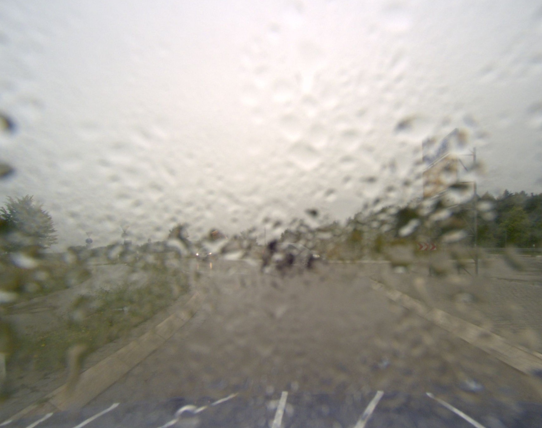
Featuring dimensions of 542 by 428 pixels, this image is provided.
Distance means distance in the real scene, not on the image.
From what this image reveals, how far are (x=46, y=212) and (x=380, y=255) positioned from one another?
29235 millimetres

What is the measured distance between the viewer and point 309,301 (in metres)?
7.40

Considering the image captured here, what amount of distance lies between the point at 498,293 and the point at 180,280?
33.1 ft

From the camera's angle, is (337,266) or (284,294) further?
(337,266)

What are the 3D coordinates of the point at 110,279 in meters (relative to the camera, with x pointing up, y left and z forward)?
(-2.92, 7.05, 12.59)

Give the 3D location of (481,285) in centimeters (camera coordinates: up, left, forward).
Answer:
(-207, -610, 765)

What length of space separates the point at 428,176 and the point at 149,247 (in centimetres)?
4056

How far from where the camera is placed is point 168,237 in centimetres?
4767

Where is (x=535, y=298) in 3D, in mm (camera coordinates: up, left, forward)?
(-1910, -6064, 5944)

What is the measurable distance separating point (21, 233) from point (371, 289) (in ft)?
92.0

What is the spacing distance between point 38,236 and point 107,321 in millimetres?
27714

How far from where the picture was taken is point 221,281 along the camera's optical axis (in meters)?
11.9

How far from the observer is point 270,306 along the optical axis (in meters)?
7.22

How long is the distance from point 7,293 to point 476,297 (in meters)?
12.0

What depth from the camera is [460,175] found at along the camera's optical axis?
293 inches

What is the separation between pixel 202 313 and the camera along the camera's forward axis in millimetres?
6753

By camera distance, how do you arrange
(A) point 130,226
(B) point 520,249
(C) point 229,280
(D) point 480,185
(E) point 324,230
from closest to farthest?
(D) point 480,185 → (C) point 229,280 → (A) point 130,226 → (E) point 324,230 → (B) point 520,249

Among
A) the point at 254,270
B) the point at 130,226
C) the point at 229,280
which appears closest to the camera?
the point at 229,280

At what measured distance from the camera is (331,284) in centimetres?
1003

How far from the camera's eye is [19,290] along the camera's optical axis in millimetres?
8163

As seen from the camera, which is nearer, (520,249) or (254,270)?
(254,270)

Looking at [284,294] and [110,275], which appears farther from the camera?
[110,275]

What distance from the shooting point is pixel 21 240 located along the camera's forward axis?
2345cm
